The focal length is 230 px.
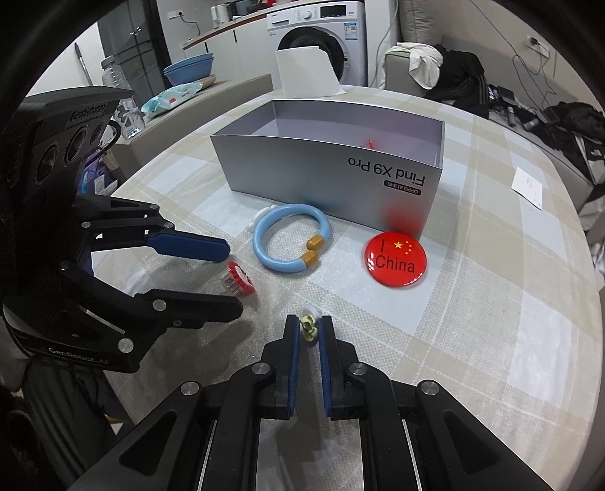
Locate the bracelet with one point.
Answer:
(291,238)

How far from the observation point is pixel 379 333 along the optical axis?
0.404 ft

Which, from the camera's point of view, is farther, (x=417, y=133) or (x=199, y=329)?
(x=417, y=133)

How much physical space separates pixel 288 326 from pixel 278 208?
9.8cm

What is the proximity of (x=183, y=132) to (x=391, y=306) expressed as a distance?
50.4cm

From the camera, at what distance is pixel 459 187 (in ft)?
0.63

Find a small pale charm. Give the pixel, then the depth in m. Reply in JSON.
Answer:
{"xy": [308, 328], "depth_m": 0.123}

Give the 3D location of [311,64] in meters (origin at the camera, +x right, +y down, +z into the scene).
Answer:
(0.003, -0.401, 0.344)

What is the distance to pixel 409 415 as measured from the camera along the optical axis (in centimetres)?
6.1

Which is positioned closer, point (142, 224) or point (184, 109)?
point (142, 224)

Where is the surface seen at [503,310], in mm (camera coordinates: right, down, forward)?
(133, 33, 117)

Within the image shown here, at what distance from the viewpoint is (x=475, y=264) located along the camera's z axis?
14.0 cm

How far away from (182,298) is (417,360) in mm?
129

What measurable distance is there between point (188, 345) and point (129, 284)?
0.10 meters

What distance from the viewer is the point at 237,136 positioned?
0.16 metres

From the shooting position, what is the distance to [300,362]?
0.388 ft

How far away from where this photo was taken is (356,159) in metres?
0.13

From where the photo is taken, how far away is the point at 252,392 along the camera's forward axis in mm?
65
